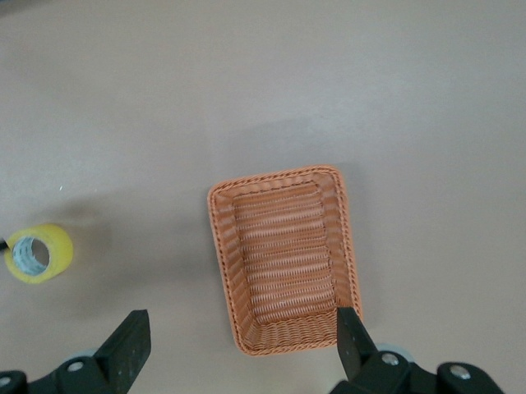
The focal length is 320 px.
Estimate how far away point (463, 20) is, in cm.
56.2
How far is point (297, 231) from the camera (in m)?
0.623
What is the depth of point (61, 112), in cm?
61.4
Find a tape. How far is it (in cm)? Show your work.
Pixel: (39, 254)
Edge pixels: (31, 227), (46, 279)
Apparent size = √((46 − 31)² + (279 − 227)²) = 54 px
Real size ≈ 10.6 cm
Depth = focal length × real size ÷ apparent size = 320 × 10.6 ÷ 54 = 62.8 cm
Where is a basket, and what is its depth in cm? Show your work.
Pixel: (282, 229)
Edge pixels: (272, 173), (302, 349)
Apparent size = √((302 − 272)² + (349 − 173)²) = 179 px
Real size ≈ 32.9 cm
Depth = focal length × real size ÷ apparent size = 320 × 32.9 ÷ 179 = 58.8 cm
